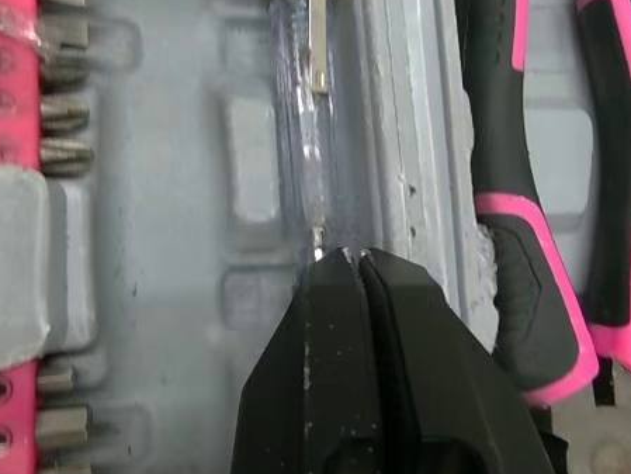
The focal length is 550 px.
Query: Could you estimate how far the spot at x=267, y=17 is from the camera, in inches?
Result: I'd estimate 4.5 in.
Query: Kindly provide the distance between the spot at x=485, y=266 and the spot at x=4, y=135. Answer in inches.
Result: Approximately 3.6 in.
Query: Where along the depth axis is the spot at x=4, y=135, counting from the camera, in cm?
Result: That's 8.9 cm.
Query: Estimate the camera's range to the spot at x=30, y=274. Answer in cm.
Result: The camera is 8.6 cm from the spot at x=30, y=274.
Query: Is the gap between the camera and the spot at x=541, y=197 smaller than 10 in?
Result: Yes
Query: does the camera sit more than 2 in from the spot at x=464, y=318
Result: Yes
